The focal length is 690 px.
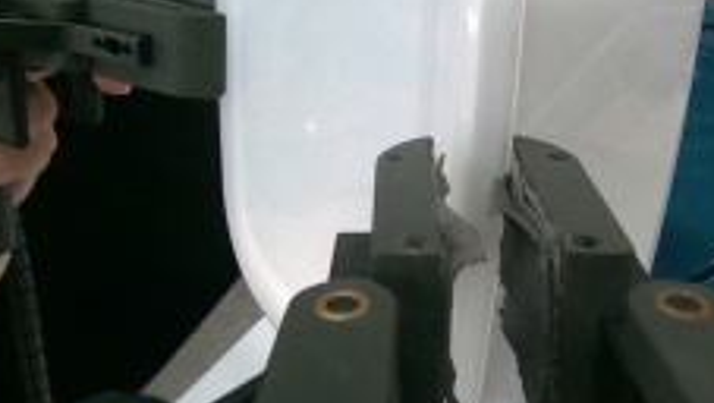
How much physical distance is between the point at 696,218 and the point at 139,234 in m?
1.127

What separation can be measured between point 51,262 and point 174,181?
23.0cm

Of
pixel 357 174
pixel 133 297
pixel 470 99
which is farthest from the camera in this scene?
pixel 133 297

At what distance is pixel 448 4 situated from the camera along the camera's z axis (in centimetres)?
10.9

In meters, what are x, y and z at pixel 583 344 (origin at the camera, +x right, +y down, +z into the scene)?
(0.025, 0.016, 0.074)

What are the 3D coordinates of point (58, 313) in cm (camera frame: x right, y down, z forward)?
(-49.5, 18.4, 119.9)

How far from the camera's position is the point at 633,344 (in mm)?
65

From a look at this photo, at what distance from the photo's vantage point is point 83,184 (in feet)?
3.705

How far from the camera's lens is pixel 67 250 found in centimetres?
116.2

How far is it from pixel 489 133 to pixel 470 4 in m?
0.021

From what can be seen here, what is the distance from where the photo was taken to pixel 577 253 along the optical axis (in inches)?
2.82

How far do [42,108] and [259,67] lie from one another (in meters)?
0.091

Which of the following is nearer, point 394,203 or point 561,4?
point 394,203

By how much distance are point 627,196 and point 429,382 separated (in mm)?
105

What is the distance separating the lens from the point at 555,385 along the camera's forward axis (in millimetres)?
76

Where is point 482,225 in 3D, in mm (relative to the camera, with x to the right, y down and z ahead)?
(21, 4, 112)

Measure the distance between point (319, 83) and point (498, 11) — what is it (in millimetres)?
79

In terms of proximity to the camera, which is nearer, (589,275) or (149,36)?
(589,275)

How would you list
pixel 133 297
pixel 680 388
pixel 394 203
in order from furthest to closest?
pixel 133 297, pixel 394 203, pixel 680 388

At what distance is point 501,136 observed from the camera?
109mm

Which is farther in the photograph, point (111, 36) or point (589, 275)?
point (111, 36)

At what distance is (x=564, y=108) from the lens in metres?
0.128

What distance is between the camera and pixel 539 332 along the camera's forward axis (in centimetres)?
7.8
